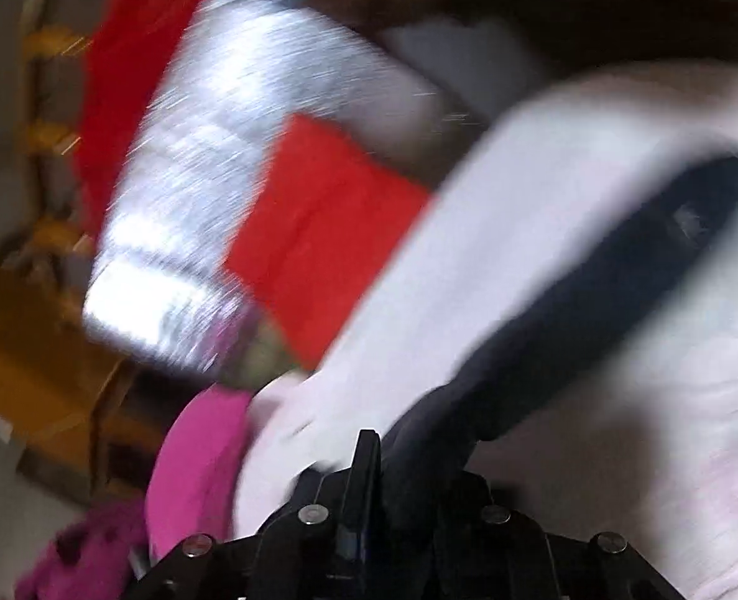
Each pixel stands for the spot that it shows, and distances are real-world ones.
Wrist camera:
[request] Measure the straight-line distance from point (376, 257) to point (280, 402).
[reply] The direct distance between point (376, 257) and point (280, 402) works out to 301 millimetres.
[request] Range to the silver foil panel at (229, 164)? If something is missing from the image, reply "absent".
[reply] From where the picture was taken, the silver foil panel at (229, 164) is about 754 millimetres away.
